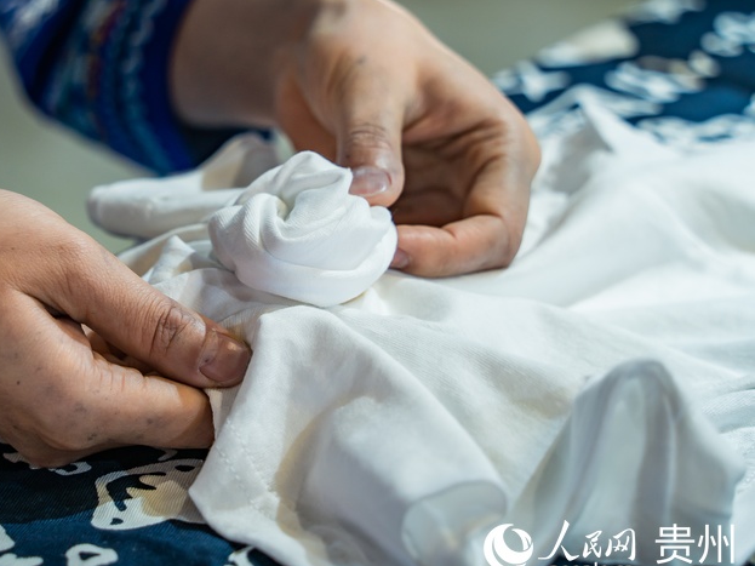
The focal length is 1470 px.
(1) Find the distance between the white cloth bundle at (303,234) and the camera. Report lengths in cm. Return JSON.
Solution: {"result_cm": 45.7}
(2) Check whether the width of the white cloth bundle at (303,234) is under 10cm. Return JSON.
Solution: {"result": true}
